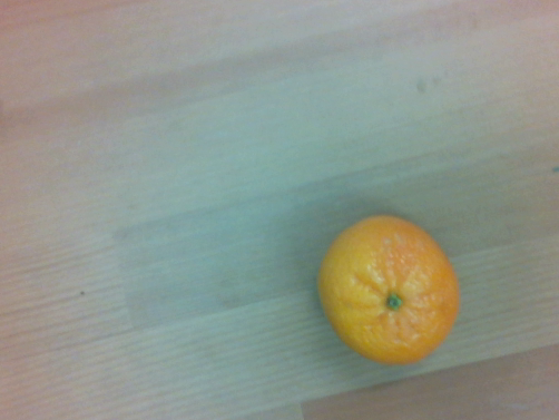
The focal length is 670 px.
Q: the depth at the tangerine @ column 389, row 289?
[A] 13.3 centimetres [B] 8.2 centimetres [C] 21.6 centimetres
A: C
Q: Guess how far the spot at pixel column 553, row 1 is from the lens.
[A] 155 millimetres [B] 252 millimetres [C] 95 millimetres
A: B
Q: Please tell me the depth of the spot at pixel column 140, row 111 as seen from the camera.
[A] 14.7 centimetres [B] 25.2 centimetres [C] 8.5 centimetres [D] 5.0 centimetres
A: B
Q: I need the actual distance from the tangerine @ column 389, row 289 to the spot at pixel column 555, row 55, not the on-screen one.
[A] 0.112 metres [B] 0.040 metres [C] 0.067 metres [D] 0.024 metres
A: A
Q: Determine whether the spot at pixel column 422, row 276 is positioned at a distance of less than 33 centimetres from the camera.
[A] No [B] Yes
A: B
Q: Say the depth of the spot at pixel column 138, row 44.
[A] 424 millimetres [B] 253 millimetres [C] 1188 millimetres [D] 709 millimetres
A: B
